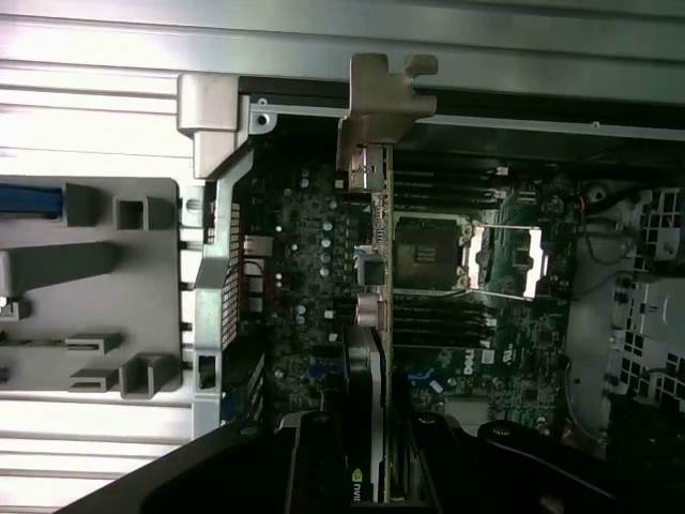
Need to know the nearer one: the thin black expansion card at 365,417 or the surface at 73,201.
the thin black expansion card at 365,417
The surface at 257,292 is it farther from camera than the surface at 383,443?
yes
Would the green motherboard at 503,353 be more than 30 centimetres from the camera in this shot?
yes
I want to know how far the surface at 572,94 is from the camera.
~39.8 centimetres
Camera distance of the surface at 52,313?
~40.6 centimetres
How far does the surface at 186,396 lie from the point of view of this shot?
~42.3 centimetres
